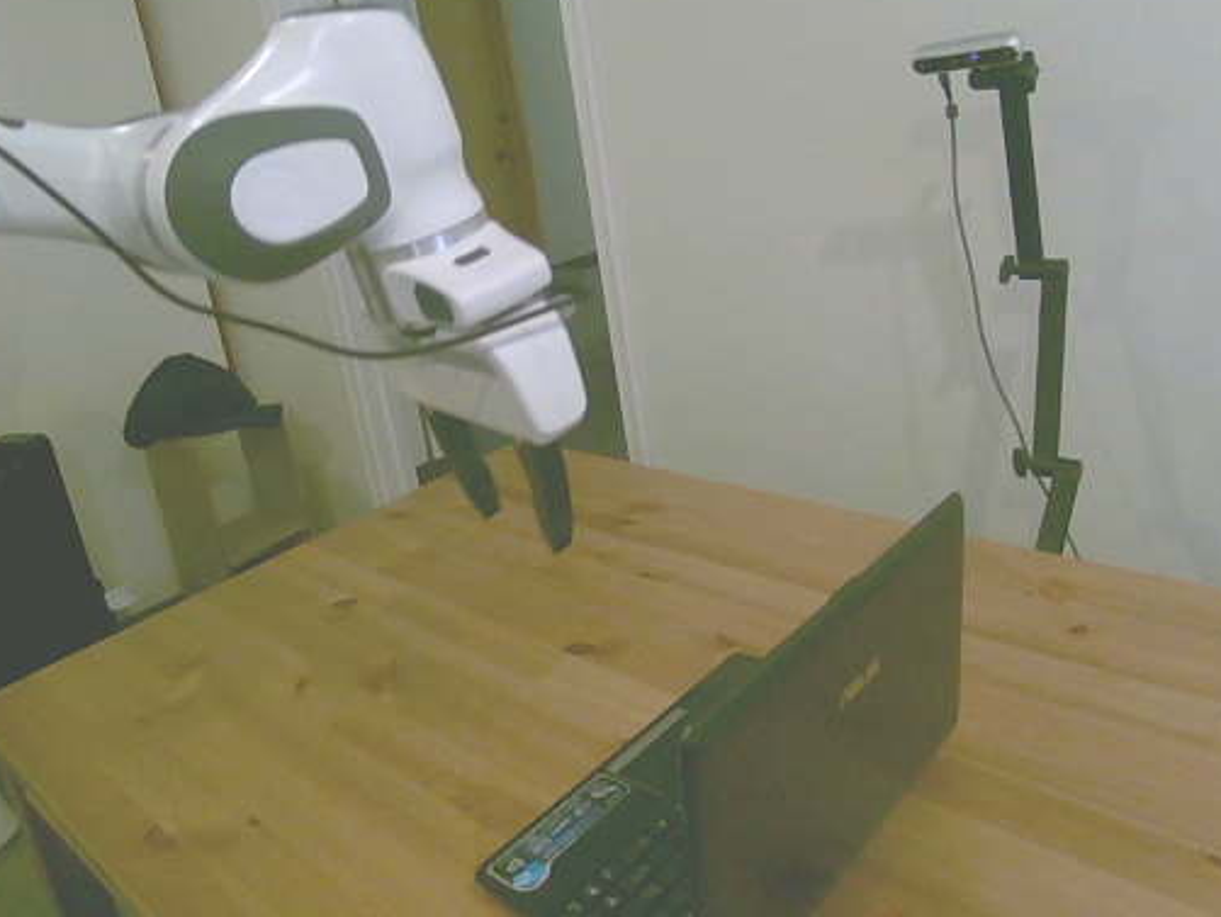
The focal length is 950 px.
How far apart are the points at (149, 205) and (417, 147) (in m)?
0.14
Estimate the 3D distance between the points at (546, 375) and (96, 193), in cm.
26.6
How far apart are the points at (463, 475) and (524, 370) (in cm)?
17.4
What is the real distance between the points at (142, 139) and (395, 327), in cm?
18.3
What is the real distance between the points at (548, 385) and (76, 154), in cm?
28.4
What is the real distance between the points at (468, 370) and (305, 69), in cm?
19.1
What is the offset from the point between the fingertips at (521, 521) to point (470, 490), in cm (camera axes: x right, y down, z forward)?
-3.9, -1.9, 1.6
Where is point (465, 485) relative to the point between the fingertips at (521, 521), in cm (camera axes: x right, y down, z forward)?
-4.2, -2.3, 1.6
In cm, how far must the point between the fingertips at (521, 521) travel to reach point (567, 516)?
5.2
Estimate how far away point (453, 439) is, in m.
0.66
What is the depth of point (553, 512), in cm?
61.1
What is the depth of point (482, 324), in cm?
53.0
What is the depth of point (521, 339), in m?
0.53
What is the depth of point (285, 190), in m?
0.47
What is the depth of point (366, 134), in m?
0.50
